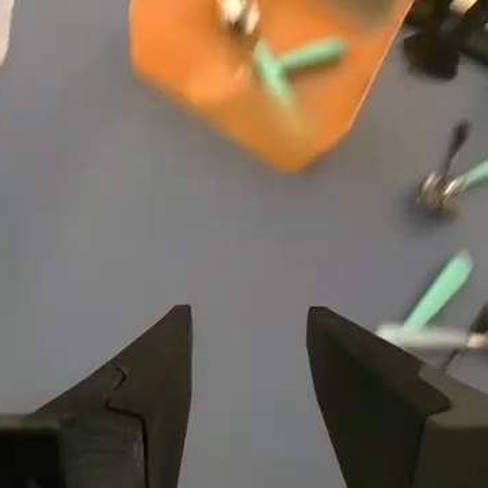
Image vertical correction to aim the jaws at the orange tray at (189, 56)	up
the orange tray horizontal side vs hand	left
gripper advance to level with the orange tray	26 cm
